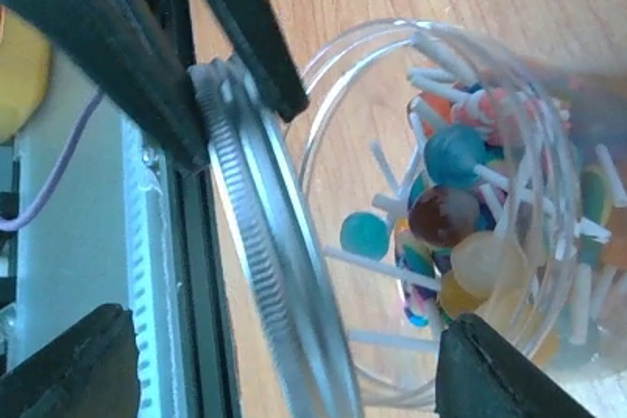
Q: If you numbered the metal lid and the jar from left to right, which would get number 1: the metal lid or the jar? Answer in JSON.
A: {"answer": "the metal lid"}
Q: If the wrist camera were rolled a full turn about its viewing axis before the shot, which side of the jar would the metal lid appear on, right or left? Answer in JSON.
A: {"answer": "left"}
